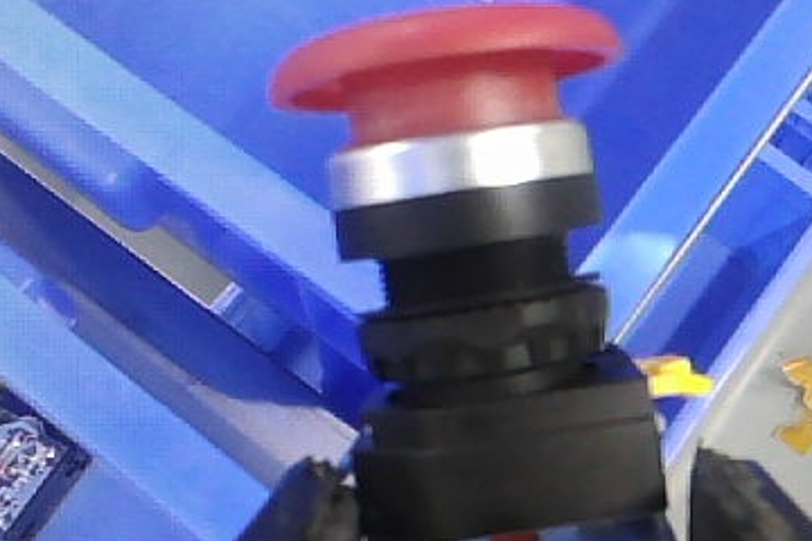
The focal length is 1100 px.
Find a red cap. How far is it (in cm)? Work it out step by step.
Location: (461, 66)
Edge pixels: (271, 93), (620, 48)
Size in pixels = √((620 − 271)² + (93 − 48)²) = 352 px
True size ≈ 3.6 cm
Distance from the camera = focal length × true size / size in pixels = 1100 × 3.6 / 352 = 11.2 cm
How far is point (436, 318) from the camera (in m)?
0.106
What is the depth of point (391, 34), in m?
0.103
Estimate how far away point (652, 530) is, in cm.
11.1
